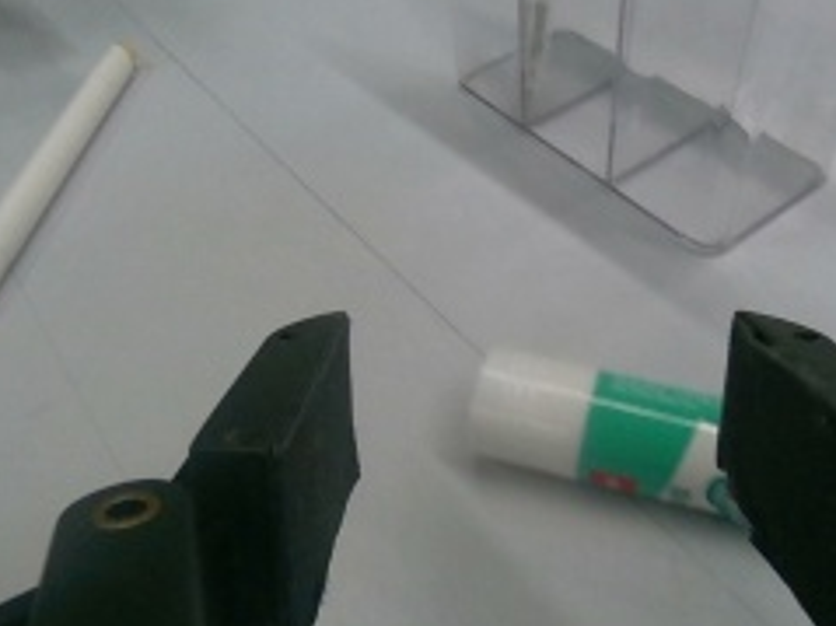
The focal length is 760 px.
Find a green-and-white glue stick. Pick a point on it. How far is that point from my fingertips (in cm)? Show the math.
Where the fingertips would meet: at (530, 385), depth ≈ 11.2 cm
Green-and-white glue stick: at (571, 421), depth ≈ 16.3 cm
Ahead = object depth − fingertip depth = 16.3 − 11.2 = 5.1 cm
Right of the fingertips ≈ 1.3 cm
Down from the fingertips ≈ 1.1 cm
Straight-line distance = √(ahead² + right² + down²) = √(5.1² + 1.3² + 1.1²) = 5.4 cm
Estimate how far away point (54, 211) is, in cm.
25.5
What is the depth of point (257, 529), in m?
0.071
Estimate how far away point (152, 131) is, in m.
0.280
